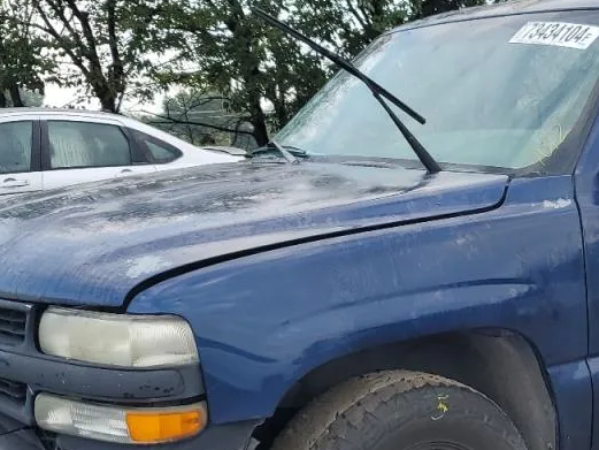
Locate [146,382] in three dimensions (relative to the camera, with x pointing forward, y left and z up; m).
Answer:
(2.60, 0.34, -0.35)

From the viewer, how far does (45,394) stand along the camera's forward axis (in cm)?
281

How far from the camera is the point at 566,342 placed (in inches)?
123

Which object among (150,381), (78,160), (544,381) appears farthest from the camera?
(78,160)

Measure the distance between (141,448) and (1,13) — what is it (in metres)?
13.5

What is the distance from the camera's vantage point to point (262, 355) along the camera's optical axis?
2.67 meters

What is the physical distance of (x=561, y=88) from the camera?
3471 mm

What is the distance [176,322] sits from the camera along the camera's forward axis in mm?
2618

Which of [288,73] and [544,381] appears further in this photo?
[288,73]

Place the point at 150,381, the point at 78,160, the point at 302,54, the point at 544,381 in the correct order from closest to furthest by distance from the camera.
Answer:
the point at 150,381 → the point at 544,381 → the point at 78,160 → the point at 302,54

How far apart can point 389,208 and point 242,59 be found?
43.6 feet

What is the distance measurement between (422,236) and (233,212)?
494 millimetres

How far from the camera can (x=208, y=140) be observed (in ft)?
55.3

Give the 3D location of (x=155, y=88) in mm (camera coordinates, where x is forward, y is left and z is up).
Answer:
(16660, 1953, 1865)

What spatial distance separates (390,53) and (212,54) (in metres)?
12.1

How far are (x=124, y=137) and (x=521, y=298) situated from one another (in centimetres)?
751

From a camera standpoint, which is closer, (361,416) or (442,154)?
(361,416)

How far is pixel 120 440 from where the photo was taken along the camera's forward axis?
2.67 m

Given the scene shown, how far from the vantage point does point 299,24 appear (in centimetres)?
1529

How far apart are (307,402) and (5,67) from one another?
13.2 metres

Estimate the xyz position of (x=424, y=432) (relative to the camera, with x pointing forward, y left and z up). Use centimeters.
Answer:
(288, -31, -52)

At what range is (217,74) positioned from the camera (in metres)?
16.3
